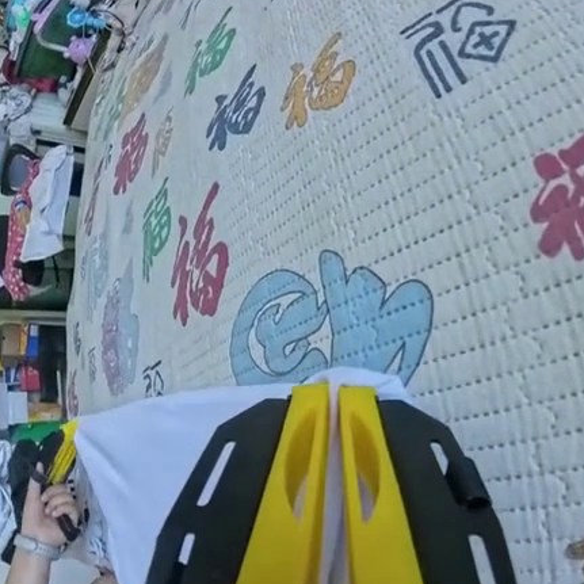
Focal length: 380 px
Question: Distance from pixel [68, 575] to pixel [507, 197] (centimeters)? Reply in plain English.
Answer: Pixel [507, 197] and pixel [68, 575] are 351.0 centimeters apart.

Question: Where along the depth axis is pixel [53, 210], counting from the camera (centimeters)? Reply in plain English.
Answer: The camera sees pixel [53, 210] at a depth of 135.1 centimeters.

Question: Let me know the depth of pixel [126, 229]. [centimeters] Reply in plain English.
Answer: Pixel [126, 229] appears at a camera distance of 56.3 centimeters.

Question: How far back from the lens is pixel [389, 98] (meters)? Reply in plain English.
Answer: Pixel [389, 98] appears at a camera distance of 0.207 meters.

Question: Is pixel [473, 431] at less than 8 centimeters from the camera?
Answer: no

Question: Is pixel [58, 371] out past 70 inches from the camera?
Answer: yes

